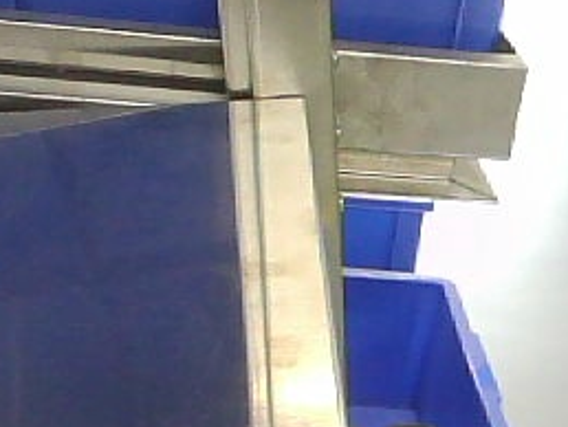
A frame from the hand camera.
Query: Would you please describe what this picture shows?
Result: A dark blue flat surface with a metal edge is beside a metal frame, with bright blue plastic bins above and to the right against a pale background.
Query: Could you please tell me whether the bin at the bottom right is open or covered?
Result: The bin at the bottom right is open at the top.
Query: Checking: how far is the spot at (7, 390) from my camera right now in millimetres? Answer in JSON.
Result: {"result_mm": 401}
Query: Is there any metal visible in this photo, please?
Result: Yes, there is.
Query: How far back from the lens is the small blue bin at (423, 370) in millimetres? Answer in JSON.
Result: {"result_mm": 1249}
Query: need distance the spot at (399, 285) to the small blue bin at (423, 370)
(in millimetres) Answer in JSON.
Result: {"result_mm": 106}
